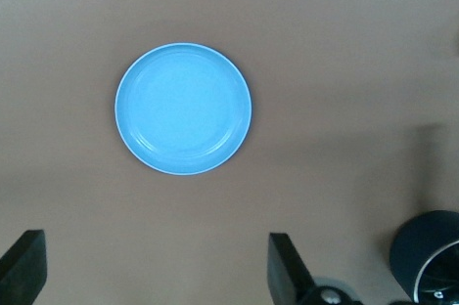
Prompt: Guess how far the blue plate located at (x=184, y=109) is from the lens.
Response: Approximately 57.1 cm.

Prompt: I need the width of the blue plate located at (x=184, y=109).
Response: Approximately 20.2 cm.

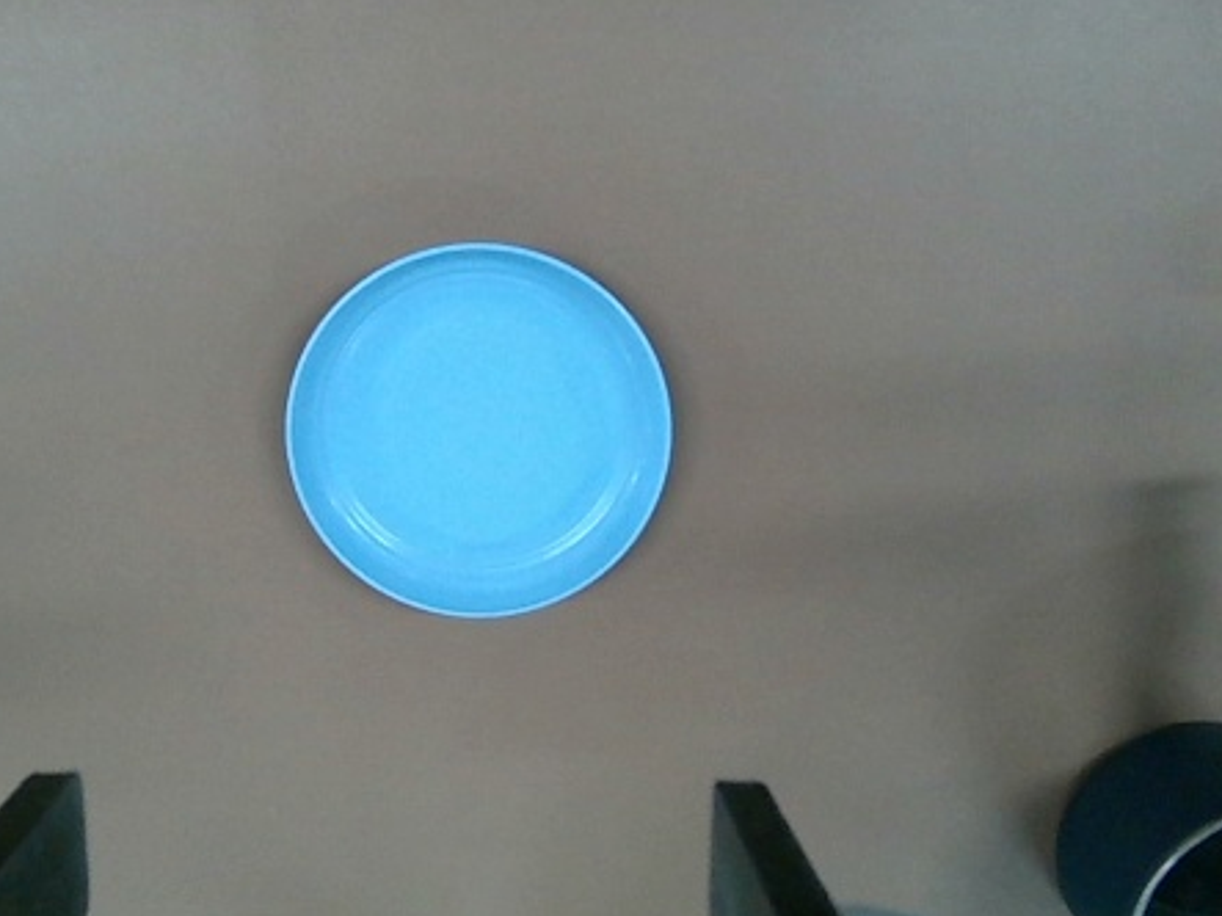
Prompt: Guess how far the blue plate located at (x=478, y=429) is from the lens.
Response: Approximately 56.9 cm.

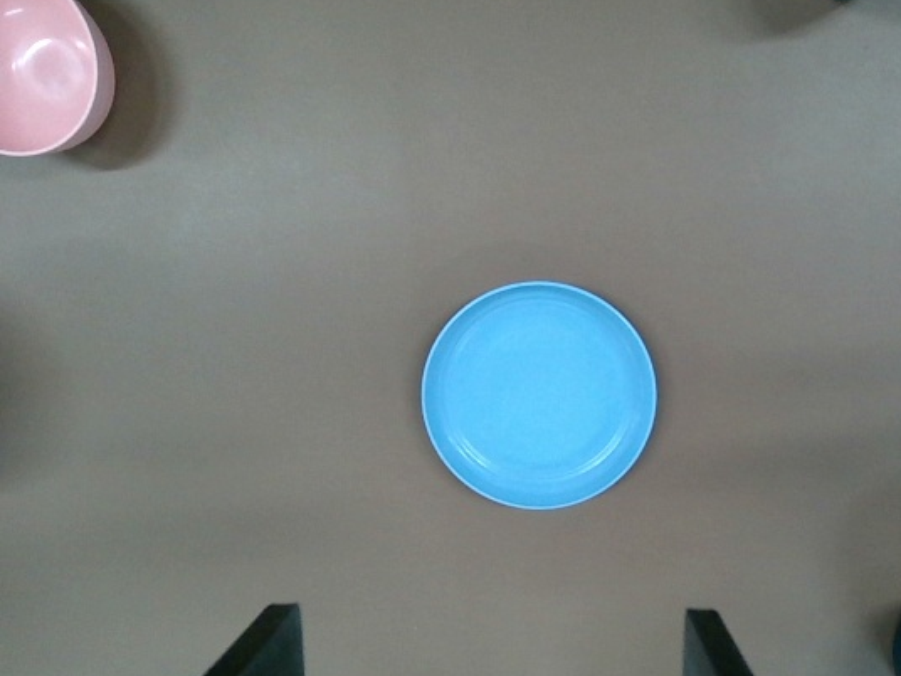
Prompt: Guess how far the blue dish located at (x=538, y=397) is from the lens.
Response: Approximately 57.0 cm.

